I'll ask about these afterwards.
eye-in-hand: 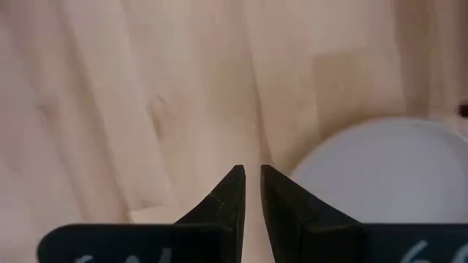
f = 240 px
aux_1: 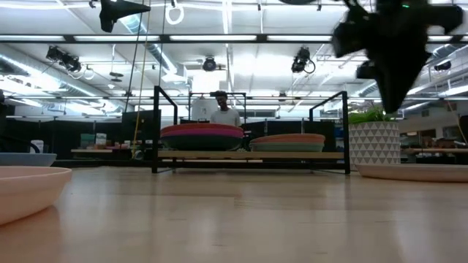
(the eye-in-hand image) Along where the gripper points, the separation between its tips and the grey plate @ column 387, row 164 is 9.2 cm.
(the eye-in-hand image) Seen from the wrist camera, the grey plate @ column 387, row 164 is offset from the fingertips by 12.8 cm to the right.
